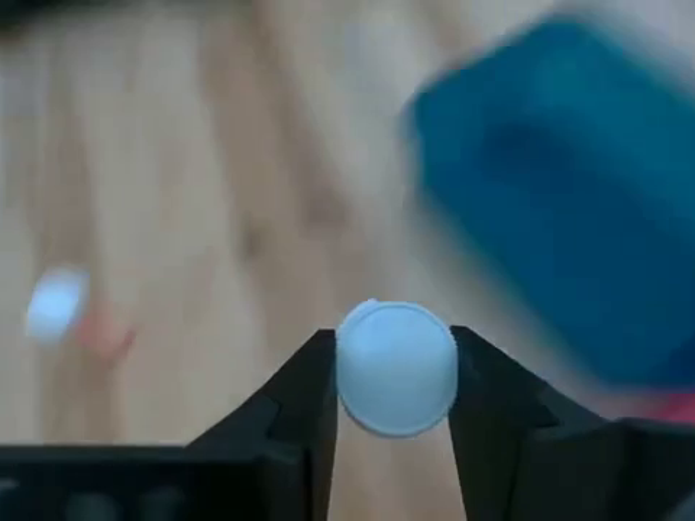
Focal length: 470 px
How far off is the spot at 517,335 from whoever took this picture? The spot at 517,335 sits about 26.5 cm away.
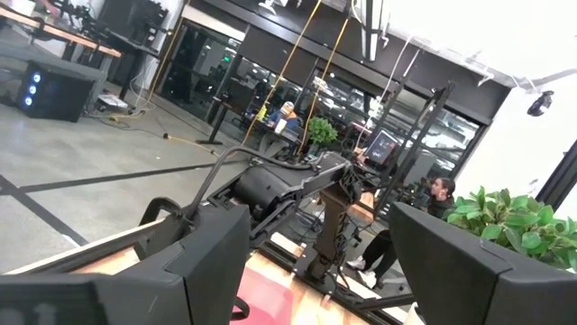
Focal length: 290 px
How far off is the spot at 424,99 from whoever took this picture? The spot at 424,99 sits about 413.6 cm away.
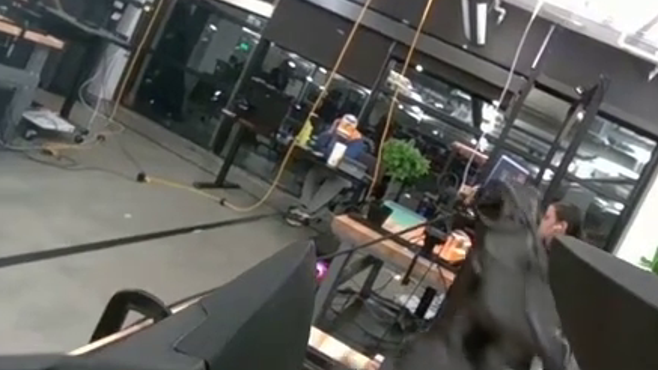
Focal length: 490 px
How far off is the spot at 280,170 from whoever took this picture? The spot at 280,170 sits about 432.2 cm away.
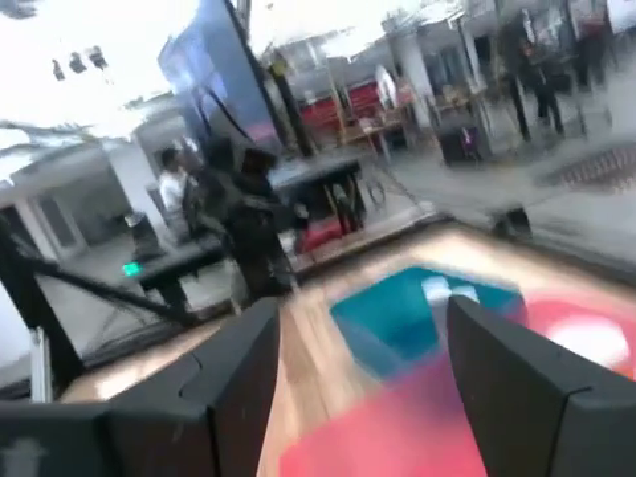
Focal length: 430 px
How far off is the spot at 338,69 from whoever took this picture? The spot at 338,69 sits about 382.1 cm away.
